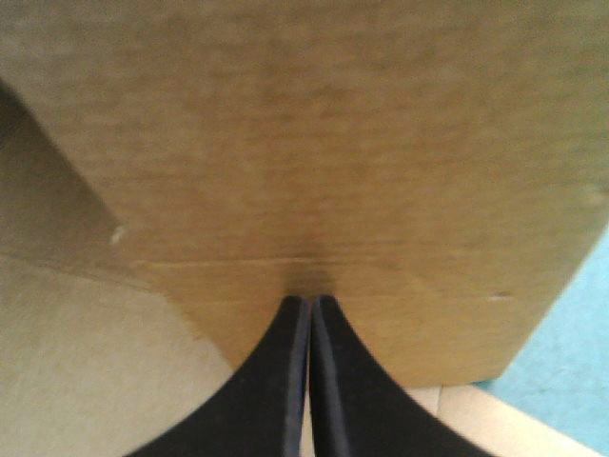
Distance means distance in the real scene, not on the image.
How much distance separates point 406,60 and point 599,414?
0.175 m

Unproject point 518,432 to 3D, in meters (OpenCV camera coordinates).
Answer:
(0.080, 0.084, 0.177)

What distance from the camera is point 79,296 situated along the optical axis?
26.3 centimetres

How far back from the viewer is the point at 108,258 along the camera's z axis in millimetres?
277

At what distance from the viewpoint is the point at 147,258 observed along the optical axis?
0.372 ft

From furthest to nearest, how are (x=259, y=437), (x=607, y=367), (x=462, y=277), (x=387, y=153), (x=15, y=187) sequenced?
(x=15, y=187) → (x=607, y=367) → (x=462, y=277) → (x=387, y=153) → (x=259, y=437)

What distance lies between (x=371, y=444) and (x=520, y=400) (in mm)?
150

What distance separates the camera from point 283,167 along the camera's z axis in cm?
8.8

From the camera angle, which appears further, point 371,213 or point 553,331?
point 553,331

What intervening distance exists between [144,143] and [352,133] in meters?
0.037

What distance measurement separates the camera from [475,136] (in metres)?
0.082

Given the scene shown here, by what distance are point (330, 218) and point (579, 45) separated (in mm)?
53

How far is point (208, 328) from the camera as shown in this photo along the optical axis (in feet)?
0.480

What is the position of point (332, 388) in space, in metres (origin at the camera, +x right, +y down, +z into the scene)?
(0.005, 0.030, 0.078)

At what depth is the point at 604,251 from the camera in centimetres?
21.3

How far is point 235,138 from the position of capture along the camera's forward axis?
0.083 m

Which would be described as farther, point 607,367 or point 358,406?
point 607,367

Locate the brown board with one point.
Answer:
(314, 143)
